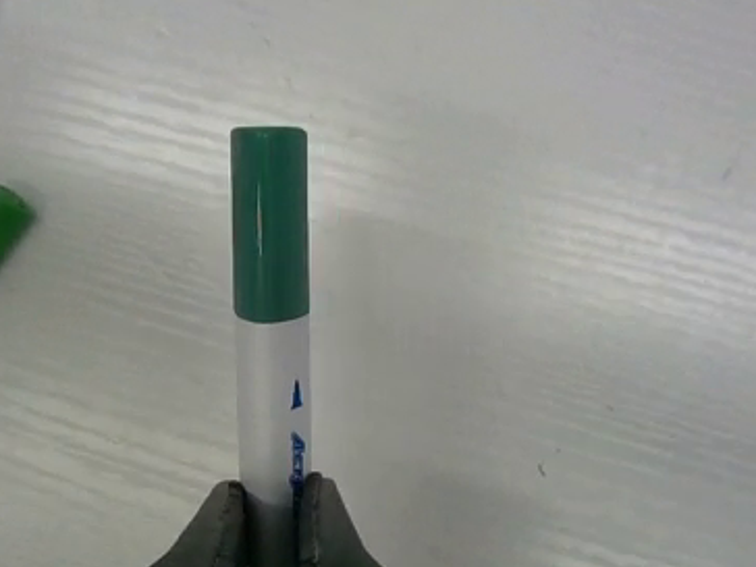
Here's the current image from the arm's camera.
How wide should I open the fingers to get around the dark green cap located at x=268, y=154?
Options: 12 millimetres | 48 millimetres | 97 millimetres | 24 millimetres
12 millimetres
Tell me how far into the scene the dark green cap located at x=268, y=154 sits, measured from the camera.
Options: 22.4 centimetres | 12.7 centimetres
12.7 centimetres
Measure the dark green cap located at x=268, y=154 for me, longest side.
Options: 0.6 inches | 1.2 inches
1.2 inches
